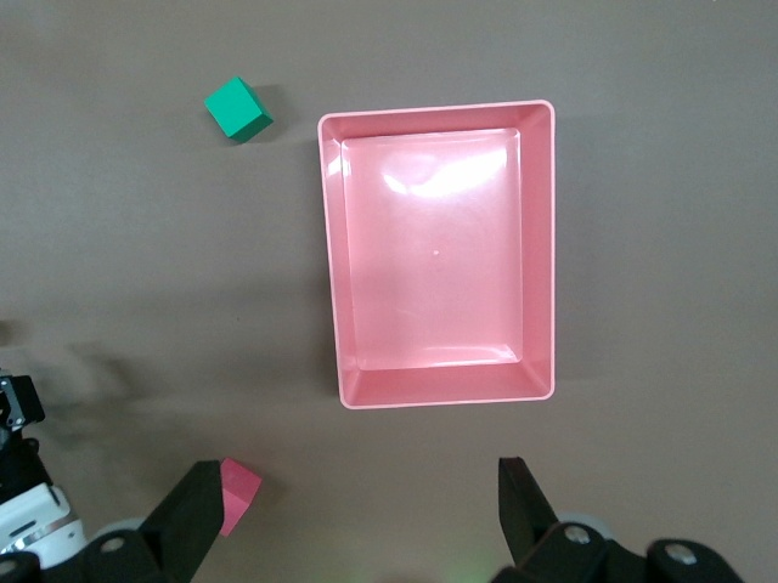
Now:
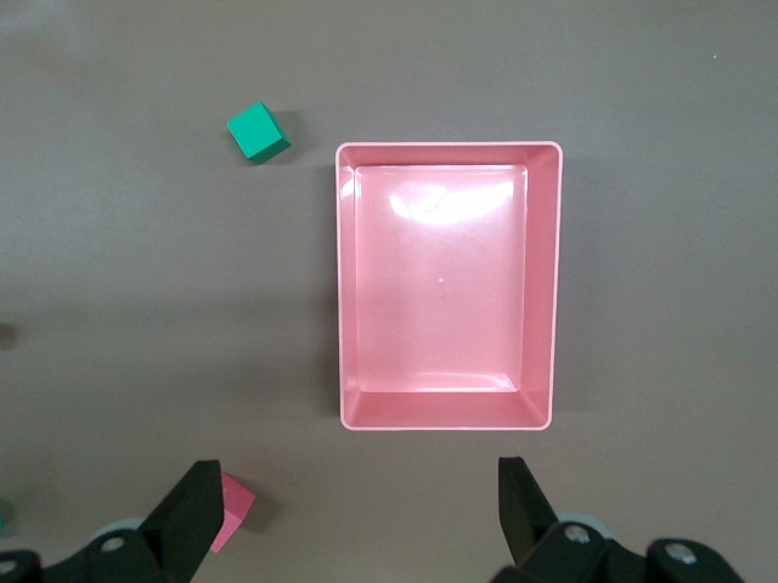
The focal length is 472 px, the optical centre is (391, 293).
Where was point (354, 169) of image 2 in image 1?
[340, 142]
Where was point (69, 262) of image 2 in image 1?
[56, 256]
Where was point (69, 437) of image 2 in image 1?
[72, 431]
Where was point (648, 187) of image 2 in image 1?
[646, 144]
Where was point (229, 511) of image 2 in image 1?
[235, 496]
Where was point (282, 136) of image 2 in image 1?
[263, 112]
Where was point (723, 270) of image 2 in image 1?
[727, 226]
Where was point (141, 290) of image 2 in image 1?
[131, 280]
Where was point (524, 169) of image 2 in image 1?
[516, 132]
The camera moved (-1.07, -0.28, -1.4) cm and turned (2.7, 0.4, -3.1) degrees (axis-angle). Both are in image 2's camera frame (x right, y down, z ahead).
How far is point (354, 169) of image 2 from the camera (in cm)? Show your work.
Match in image 1: (340, 142)
Lens distortion: small
With the camera's turn undone = (340, 142) rotated by (-2.7, -0.4, 3.1) degrees = (345, 163)
Disparity in x = 345 − 354 = -9 px, too small to triangulate
Estimated depth ≈ 58.7 cm
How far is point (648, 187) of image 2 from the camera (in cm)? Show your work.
Match in image 1: (646, 144)
Lens distortion: small
With the camera's turn undone = (646, 144) rotated by (-2.7, -0.4, 3.1) degrees = (645, 182)
Disparity in y = 182 − 187 = -5 px, too small to triangulate
Estimated depth ≈ 59.2 cm
